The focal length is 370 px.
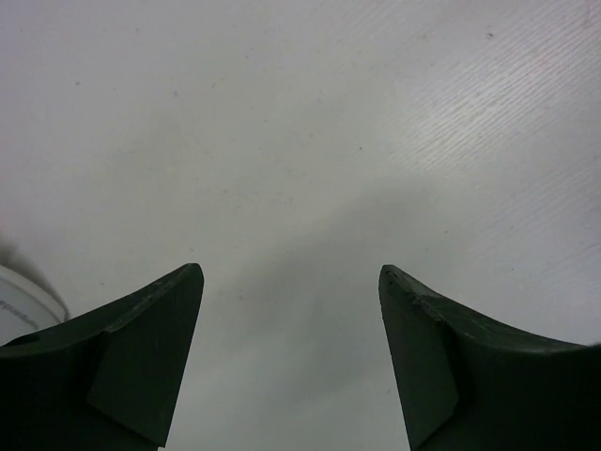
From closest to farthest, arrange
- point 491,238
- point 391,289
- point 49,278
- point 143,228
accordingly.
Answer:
point 391,289
point 491,238
point 143,228
point 49,278

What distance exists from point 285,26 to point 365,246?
0.177 meters

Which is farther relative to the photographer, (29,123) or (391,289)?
(29,123)

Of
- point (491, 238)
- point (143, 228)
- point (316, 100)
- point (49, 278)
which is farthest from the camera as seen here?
point (49, 278)

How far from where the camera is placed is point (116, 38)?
0.317 m

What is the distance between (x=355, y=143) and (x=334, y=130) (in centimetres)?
1.9

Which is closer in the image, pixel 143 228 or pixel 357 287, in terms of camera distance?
pixel 357 287

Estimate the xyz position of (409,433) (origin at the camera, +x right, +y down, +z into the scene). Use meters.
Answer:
(0.032, 0.061, 0.107)

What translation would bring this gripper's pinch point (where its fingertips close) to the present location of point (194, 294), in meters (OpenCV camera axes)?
(-0.036, 0.010, -0.007)

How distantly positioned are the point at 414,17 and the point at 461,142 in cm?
9.1

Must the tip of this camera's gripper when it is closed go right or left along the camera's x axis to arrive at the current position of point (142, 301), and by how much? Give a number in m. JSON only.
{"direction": "left", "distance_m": 0.039}

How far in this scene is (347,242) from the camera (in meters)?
0.281

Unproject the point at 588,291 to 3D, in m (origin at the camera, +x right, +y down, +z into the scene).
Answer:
(0.190, 0.044, 0.239)

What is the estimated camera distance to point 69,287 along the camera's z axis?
366 mm

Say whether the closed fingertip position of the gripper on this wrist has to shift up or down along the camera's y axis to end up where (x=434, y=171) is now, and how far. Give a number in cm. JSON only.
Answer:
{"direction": "up", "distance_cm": 5.5}

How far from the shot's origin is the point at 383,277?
0.452ft

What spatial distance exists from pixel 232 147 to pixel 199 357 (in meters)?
0.191

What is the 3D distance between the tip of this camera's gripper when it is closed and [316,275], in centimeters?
14.5

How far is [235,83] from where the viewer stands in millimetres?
292

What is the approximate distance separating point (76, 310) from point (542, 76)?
0.445 metres

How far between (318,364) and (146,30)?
0.315 metres

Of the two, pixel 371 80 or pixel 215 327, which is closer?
pixel 371 80

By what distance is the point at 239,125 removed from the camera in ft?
0.968

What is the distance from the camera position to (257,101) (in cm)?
28.9

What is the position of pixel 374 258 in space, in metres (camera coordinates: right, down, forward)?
(0.054, 0.024, 0.277)

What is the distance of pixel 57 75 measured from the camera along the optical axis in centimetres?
33.9

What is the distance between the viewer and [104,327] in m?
0.083
